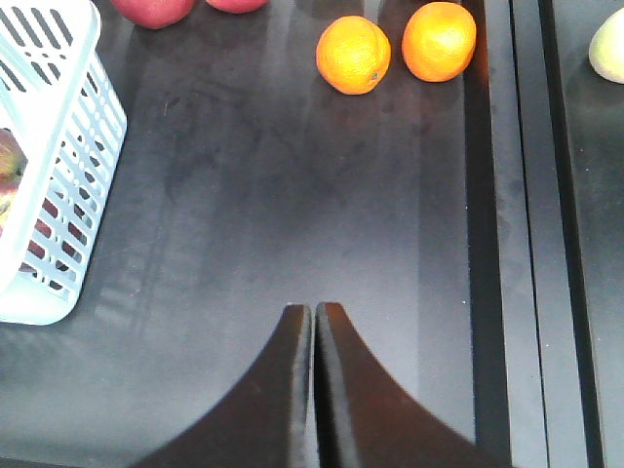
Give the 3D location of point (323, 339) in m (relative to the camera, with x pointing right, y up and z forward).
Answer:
(0.003, -0.024, 0.098)

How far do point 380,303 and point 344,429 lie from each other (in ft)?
1.218

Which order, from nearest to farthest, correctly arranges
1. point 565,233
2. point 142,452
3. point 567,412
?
point 567,412
point 142,452
point 565,233

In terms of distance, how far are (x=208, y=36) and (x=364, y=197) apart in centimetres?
26.2

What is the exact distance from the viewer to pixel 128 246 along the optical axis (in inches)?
17.72

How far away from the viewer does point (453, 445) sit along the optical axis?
63 mm

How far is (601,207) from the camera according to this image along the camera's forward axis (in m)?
0.461

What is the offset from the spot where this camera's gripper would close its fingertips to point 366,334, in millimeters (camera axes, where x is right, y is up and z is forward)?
(49, -70, 301)

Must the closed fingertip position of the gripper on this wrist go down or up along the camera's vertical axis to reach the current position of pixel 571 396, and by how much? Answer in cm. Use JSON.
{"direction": "down", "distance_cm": 9.3}

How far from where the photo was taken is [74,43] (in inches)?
14.12

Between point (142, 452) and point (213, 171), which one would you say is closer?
point (142, 452)

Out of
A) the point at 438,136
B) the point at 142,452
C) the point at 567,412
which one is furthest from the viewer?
the point at 438,136

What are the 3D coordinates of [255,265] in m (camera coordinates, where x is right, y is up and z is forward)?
(-0.049, -0.042, 0.444)

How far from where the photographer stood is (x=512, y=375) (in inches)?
13.72

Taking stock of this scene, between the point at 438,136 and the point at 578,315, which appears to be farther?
the point at 438,136

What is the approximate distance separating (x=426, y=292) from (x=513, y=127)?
163 millimetres

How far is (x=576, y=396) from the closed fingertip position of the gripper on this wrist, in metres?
0.307

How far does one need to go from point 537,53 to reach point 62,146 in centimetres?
42.2

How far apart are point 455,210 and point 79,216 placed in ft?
1.125

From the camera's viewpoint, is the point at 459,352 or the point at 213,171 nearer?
the point at 459,352

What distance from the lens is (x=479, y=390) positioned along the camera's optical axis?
0.395 meters

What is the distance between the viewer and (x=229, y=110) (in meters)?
0.511

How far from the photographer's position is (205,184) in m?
0.476

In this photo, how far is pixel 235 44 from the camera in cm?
54.7

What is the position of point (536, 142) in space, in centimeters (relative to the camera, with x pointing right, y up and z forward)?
(19.4, 6.6, 41.8)

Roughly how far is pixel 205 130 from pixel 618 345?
424 mm

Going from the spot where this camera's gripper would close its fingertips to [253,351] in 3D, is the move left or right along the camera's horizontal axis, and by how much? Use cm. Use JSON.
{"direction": "left", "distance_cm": 4.7}
